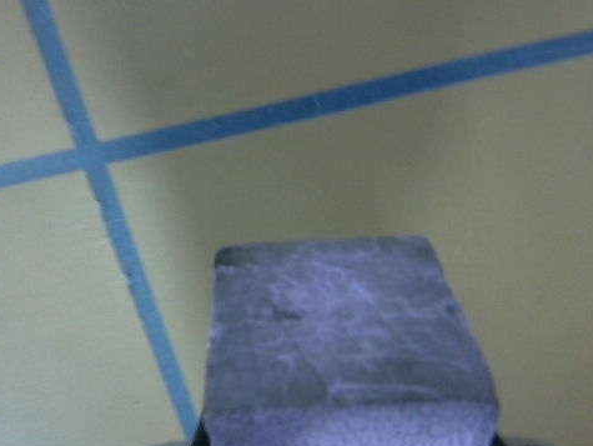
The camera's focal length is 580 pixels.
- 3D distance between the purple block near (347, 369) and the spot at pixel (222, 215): 6.4 inches.
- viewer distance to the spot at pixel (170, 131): 10.1 inches.
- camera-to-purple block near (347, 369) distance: 4.9 inches.
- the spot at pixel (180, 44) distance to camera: 9.5 inches.
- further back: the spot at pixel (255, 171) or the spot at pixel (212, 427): The spot at pixel (255, 171).
